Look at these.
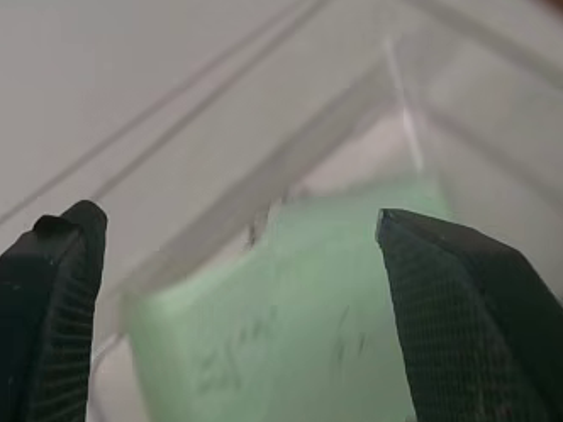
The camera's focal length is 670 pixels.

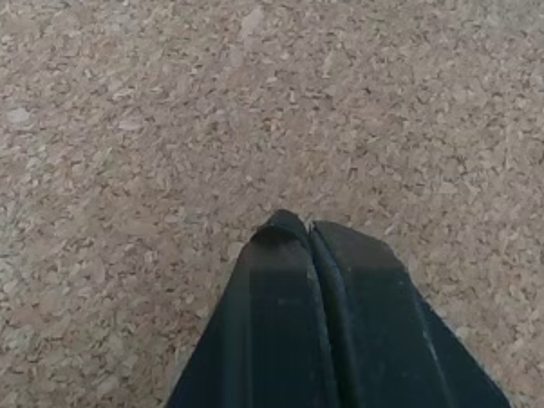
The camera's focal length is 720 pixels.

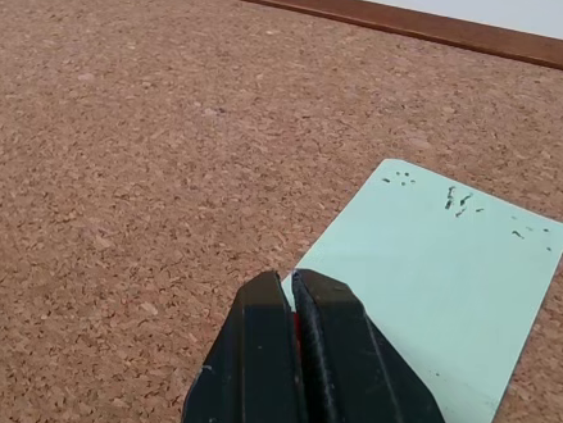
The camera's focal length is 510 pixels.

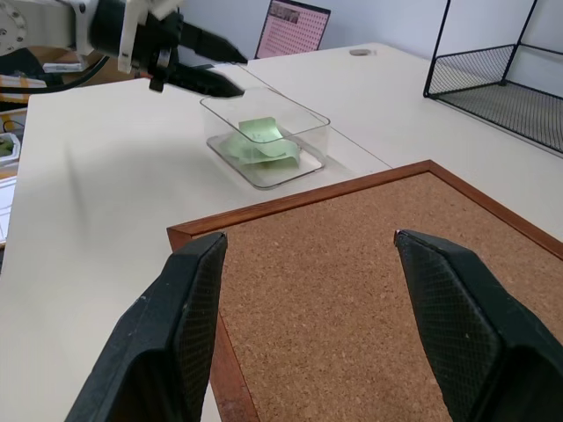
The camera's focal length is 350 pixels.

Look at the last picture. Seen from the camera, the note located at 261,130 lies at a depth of 414 mm.
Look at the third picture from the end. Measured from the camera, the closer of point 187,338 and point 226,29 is point 187,338.
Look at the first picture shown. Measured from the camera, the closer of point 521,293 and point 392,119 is point 521,293.
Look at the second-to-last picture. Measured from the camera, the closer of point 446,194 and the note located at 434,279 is the note located at 434,279.
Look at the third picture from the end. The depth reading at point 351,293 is 78 mm.
